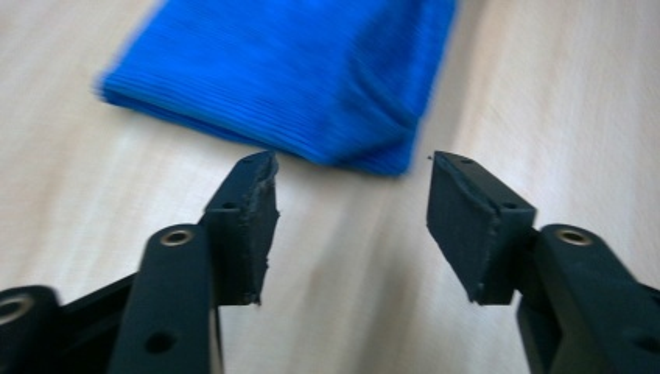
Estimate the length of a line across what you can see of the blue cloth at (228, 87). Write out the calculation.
Physical size ≈ 15.1 cm
Endpoints: (101, 87), (430, 87)
Apparent size = 430 - 101 = 329 px
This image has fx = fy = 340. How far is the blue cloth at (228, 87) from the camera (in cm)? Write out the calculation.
Distance from the camera = focal length × physical size / apparent size = 340 × 15.1 / 329 = 15.6 cm
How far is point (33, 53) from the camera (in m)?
0.191
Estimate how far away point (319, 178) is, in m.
0.144
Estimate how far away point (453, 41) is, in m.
0.170
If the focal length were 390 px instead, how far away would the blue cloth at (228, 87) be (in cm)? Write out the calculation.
Distance from the camera = focal length × physical size / apparent size = 390 × 15.1 / 329 = 17.9 cm
